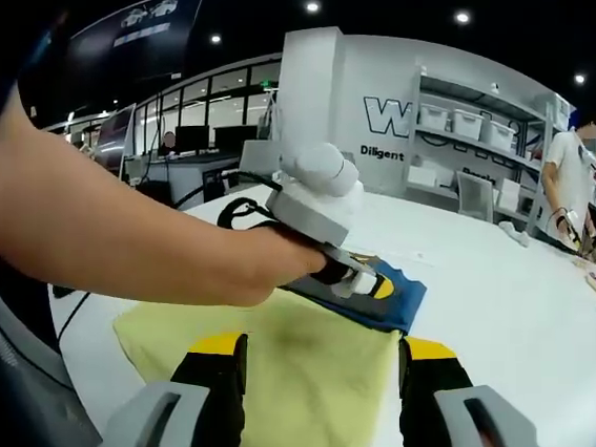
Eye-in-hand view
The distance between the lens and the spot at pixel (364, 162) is 253.1 centimetres.
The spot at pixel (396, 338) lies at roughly 22.7 centimetres from the camera.
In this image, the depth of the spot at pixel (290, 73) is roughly 231.0 centimetres.
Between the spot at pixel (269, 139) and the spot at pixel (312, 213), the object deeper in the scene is the spot at pixel (269, 139).
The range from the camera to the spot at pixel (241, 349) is 8.8 centimetres.
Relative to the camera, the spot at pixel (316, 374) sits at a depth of 19.4 centimetres.
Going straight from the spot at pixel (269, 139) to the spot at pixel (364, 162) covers 116.0 centimetres.
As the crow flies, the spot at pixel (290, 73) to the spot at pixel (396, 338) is 290.6 centimetres.
